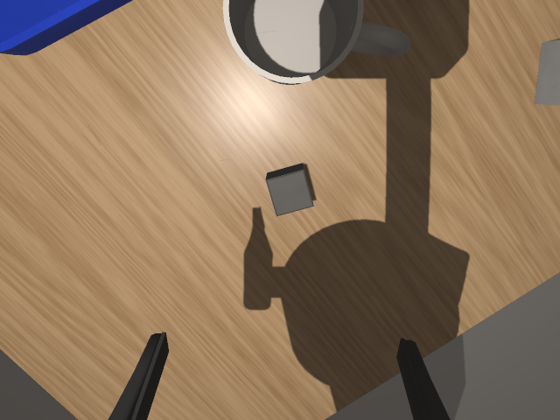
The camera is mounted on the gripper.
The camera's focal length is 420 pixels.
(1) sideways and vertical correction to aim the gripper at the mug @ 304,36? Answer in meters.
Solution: Right: 0.012 m and up: 0.061 m.
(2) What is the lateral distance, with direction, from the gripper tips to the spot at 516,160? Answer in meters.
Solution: Right: 0.178 m.
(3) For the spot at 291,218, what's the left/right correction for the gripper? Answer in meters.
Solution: Right: 0.004 m.
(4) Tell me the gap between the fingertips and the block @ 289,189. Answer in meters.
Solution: Around 0.185 m.
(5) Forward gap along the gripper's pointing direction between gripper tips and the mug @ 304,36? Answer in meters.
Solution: Around 0.230 m.
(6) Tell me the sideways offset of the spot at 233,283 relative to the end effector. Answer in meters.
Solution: Left: 0.045 m.
